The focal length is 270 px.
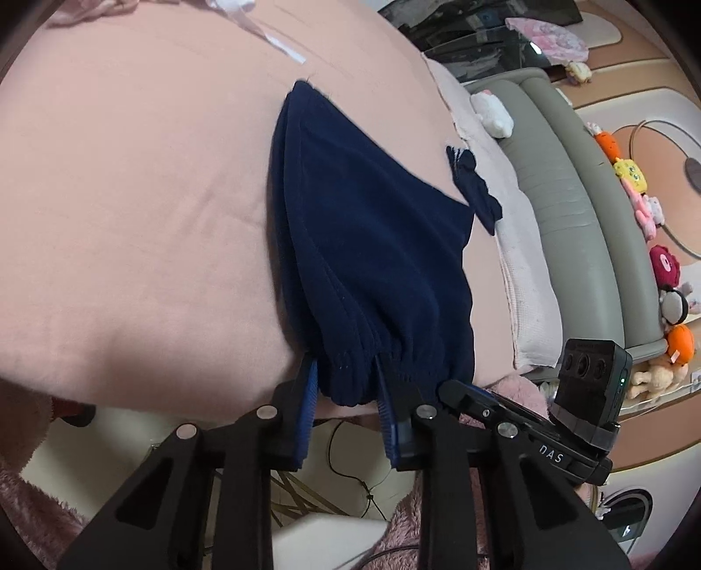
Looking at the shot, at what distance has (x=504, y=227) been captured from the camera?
0.576 metres

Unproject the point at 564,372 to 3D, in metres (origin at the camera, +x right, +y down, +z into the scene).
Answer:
(0.209, 0.076, 0.183)

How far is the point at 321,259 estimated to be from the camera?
0.142 meters

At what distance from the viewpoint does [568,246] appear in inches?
28.14

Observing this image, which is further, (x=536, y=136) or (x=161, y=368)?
(x=536, y=136)

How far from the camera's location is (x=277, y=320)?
0.132 metres

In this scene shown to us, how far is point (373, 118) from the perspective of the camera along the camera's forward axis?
0.904ft

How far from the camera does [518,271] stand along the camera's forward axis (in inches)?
20.55

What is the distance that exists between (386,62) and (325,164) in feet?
1.578

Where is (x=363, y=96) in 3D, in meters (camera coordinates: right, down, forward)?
(0.025, -0.250, 0.278)

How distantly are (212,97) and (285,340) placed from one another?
0.161 metres

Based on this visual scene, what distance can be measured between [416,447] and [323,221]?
5.27 inches

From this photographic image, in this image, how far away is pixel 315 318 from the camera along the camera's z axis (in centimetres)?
13.2

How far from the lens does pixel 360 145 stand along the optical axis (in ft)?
0.699

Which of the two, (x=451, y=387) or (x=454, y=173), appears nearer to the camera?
(x=451, y=387)

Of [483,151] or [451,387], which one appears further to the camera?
[483,151]

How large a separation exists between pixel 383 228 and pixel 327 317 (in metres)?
0.091
